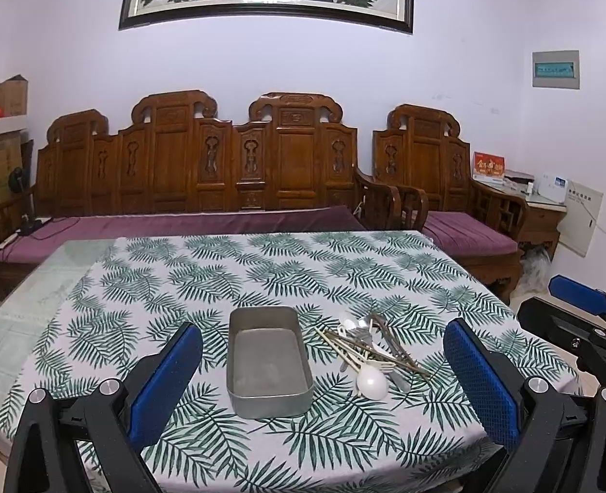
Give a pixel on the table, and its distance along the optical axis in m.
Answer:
(227,268), 0.780 m

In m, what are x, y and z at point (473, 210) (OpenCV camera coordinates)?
(1.100, -0.226, 1.689)

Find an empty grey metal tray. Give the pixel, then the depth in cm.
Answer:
(269, 365), 47.6 cm

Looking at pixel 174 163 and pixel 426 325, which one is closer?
pixel 426 325

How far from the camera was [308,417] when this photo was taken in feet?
1.262

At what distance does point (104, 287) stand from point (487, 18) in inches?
104.37

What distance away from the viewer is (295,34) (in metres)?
1.385

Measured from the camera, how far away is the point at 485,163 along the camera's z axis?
1.717m

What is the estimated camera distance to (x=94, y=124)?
4.546 ft

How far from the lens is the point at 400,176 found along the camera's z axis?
168.9 centimetres

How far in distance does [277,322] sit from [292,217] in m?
0.987

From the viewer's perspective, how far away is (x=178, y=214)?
153.9 cm

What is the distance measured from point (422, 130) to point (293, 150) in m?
0.817

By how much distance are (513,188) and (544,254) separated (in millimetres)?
517

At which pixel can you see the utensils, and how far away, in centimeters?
(372, 353), 49.2 centimeters

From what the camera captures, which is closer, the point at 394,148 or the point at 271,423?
the point at 271,423

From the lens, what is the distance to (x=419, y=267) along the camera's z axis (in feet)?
2.684

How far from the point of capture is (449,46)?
1.468 m

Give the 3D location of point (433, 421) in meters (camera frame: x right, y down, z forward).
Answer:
(0.191, 0.265, 0.361)
